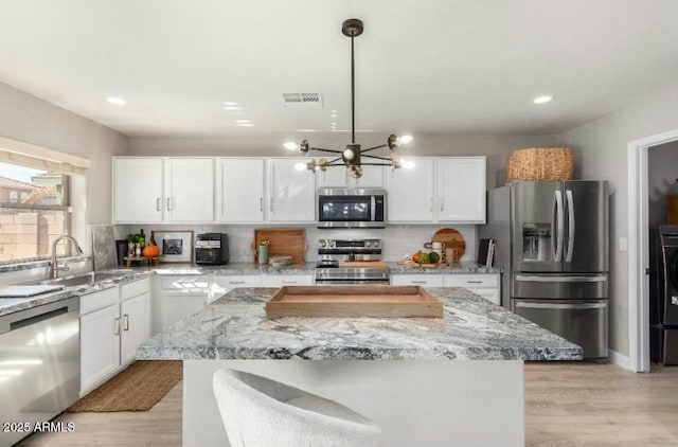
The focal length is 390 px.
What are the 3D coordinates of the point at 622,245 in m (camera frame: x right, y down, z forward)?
(2.67, 0.20, 3.70)

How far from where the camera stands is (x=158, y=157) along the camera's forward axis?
443 cm

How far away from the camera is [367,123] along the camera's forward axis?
4156 millimetres

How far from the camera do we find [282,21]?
2.09 meters

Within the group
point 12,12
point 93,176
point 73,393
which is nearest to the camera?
point 12,12

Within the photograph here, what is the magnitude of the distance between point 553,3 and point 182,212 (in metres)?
3.85

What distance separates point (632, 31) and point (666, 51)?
480mm

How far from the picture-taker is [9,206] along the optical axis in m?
3.10

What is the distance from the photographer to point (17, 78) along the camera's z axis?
2.85 metres

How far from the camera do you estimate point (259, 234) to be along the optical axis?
4.72 metres

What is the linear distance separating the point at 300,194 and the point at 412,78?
1.93m

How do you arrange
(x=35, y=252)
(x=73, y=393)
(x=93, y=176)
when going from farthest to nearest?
(x=93, y=176), (x=35, y=252), (x=73, y=393)

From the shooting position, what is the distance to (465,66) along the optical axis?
267cm

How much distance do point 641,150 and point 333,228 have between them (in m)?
2.99

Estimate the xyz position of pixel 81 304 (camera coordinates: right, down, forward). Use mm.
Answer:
(-1869, 587, 2852)

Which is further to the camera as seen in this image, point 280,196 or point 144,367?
point 280,196

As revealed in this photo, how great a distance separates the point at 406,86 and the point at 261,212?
2.15 meters

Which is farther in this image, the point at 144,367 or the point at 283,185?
the point at 283,185

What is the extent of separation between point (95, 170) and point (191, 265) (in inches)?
54.8

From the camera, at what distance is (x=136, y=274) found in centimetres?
371

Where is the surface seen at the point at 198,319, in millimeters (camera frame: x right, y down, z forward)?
(-640, 437, 1793)

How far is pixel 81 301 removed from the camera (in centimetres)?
285
